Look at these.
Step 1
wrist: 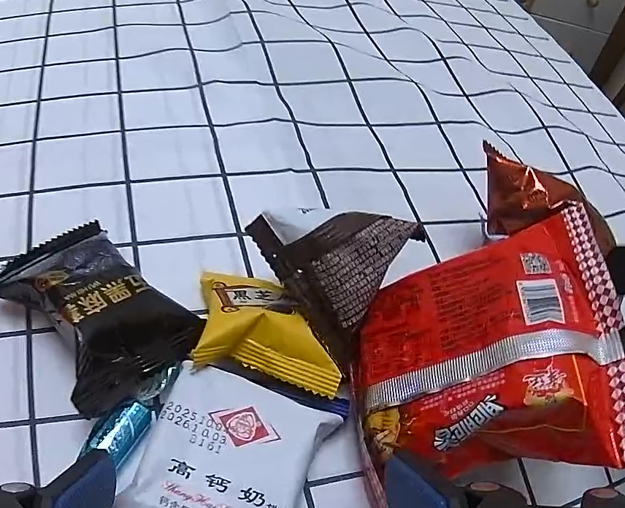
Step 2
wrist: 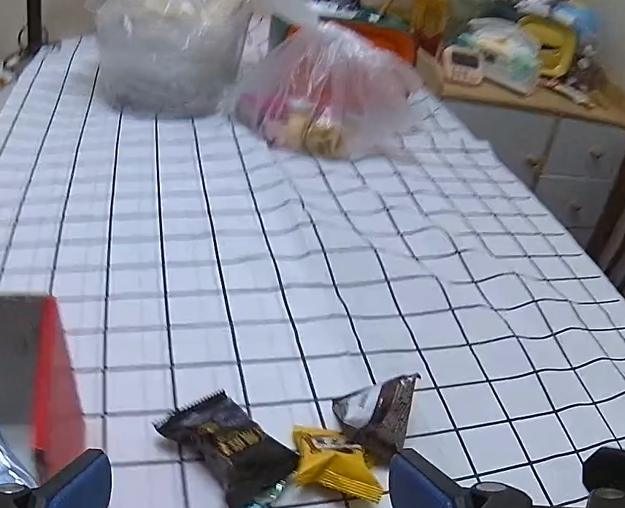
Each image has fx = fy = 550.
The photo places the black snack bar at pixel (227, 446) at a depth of 27.8 centimetres.
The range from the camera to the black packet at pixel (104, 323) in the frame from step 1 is 16.4 centimetres.
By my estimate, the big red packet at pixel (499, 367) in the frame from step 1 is 15.6 centimetres from the camera.
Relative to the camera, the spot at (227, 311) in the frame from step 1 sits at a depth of 18.7 centimetres.
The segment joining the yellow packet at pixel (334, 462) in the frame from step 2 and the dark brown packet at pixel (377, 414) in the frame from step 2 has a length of 3.7 centimetres.
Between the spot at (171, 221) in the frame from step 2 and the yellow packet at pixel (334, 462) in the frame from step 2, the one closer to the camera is the yellow packet at pixel (334, 462) in the frame from step 2.
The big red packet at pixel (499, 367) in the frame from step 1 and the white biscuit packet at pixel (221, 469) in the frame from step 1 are 9.2 centimetres apart.
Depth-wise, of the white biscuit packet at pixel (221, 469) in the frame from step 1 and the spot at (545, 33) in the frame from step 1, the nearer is the white biscuit packet at pixel (221, 469) in the frame from step 1.
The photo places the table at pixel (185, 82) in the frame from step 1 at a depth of 30.4 centimetres.
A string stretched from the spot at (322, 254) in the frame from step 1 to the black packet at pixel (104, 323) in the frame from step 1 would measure 7.5 centimetres.
